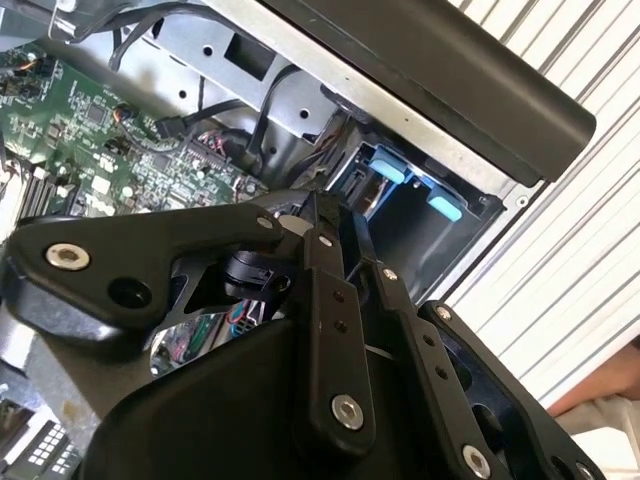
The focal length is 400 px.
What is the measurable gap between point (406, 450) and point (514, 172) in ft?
0.42

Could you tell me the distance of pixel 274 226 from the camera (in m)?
0.11

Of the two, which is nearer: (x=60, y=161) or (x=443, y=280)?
(x=443, y=280)

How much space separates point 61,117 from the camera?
306mm

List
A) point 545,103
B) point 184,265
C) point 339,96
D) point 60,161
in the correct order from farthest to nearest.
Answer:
1. point 60,161
2. point 339,96
3. point 545,103
4. point 184,265

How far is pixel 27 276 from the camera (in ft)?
0.20

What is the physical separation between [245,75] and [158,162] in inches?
5.41

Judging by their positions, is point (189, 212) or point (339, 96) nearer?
point (189, 212)

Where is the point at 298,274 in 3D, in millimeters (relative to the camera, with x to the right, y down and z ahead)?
(-5, 9, 103)

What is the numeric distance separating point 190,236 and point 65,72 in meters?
0.29

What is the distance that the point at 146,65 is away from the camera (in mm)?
301

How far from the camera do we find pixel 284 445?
62 millimetres

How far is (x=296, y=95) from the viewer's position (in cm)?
21.9

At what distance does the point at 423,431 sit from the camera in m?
0.07

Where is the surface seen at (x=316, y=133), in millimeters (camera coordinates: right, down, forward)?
(-1, -61, 228)

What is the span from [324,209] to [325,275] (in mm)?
52

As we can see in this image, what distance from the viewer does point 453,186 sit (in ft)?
0.59

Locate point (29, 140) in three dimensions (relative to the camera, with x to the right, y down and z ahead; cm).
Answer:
(-23.2, -7.9, 31.4)

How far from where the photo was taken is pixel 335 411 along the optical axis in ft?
0.21

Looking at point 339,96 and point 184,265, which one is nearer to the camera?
point 184,265

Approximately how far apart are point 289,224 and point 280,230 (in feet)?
0.04

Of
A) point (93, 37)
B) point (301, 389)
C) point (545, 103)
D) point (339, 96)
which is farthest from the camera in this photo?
point (93, 37)

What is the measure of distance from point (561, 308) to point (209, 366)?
406 millimetres
